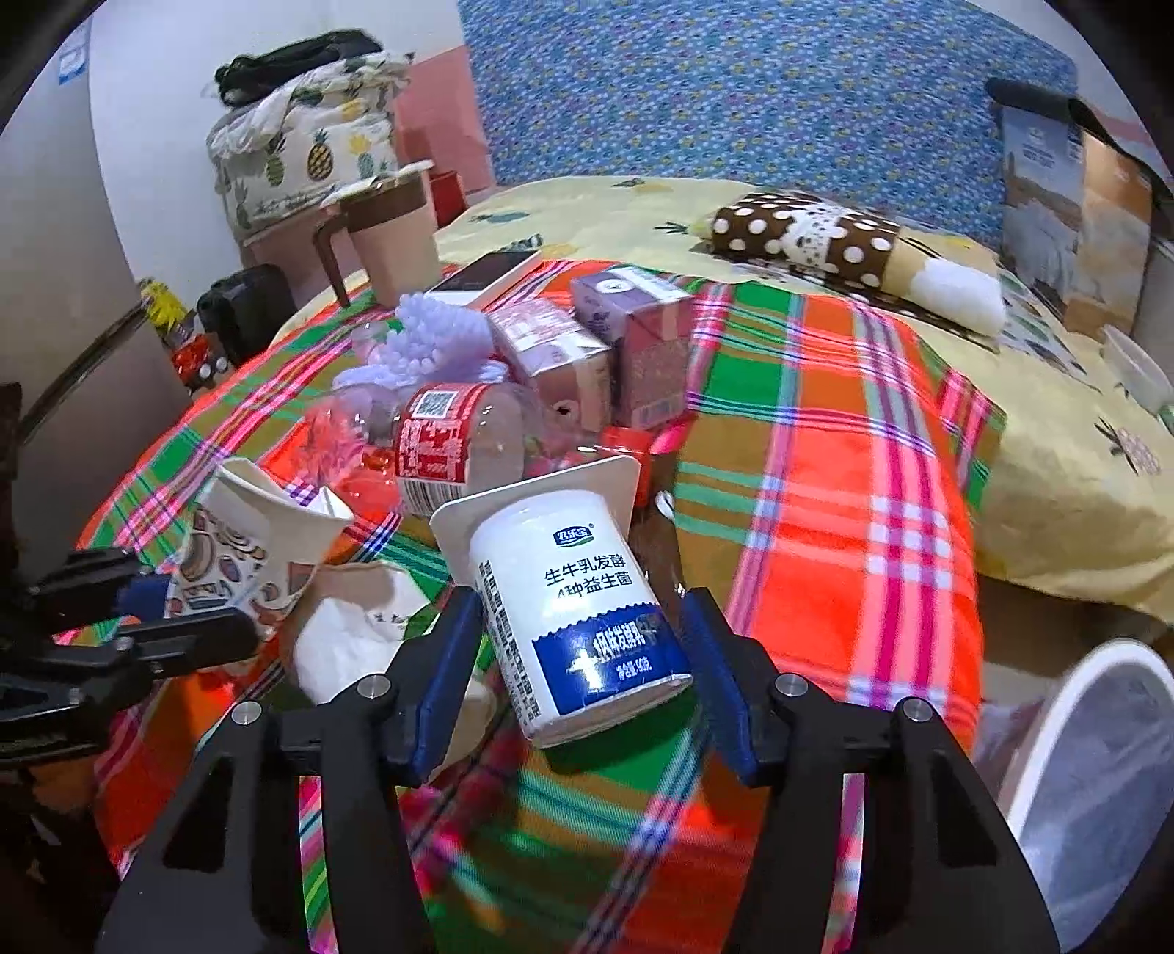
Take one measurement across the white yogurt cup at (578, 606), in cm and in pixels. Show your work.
Real size ≈ 4.1 cm
Edge pixels: (493, 644), (645, 578)
Size in pixels = sqrt((645 - 493)^2 + (644 - 578)^2) = 166 px
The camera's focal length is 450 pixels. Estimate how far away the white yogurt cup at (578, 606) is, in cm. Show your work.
Distance = focal length * real size / size in pixels = 450 * 4.1 / 166 = 11.1 cm
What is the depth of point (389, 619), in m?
0.148
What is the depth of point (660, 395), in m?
0.212
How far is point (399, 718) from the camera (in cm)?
7.0
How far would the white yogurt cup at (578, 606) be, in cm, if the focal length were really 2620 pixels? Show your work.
Distance = focal length * real size / size in pixels = 2620 * 4.1 / 166 = 64.7 cm
